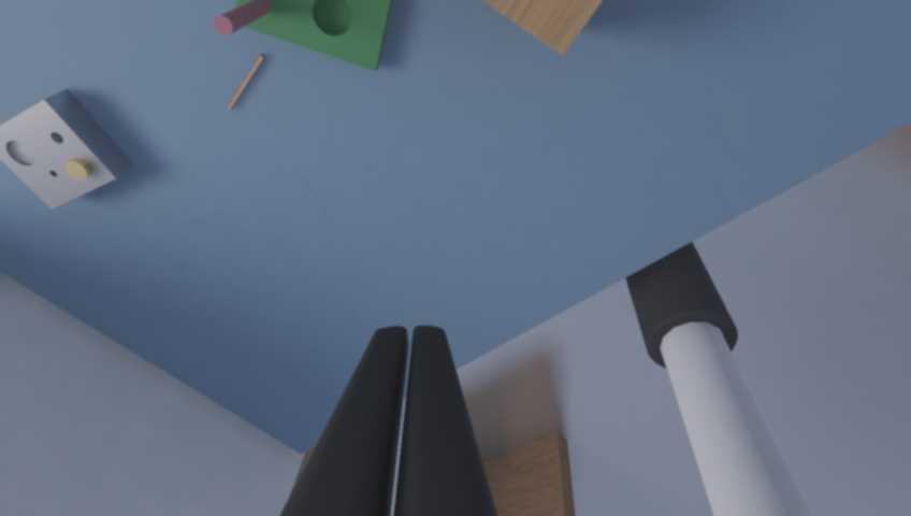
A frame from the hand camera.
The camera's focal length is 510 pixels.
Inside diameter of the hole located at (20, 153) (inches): 1.0 inches
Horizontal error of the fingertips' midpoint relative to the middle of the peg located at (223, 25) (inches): 6.2 inches
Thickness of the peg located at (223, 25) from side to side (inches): 0.5 inches
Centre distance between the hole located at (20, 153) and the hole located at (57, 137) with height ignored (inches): 1.8 inches
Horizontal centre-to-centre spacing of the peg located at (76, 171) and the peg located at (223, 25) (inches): 9.1 inches
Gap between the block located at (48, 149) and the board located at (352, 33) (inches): 7.0 inches
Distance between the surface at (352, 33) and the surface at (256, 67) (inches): 3.5 inches
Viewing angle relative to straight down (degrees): 37 degrees
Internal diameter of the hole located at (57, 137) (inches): 0.4 inches
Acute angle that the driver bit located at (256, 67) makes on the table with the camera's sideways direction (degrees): 48 degrees
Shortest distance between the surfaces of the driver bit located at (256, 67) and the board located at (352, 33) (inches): 0.8 inches
